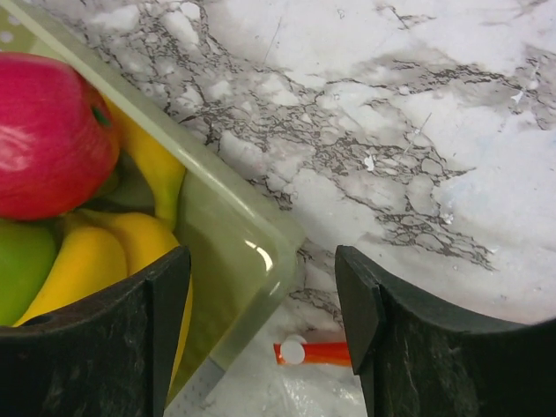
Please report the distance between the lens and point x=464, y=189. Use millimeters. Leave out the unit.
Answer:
197
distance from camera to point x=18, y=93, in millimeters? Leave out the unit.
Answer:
143
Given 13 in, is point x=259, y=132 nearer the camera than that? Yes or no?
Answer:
Yes
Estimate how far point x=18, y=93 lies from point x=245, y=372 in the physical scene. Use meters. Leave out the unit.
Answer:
0.206
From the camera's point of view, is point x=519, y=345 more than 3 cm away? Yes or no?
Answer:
Yes
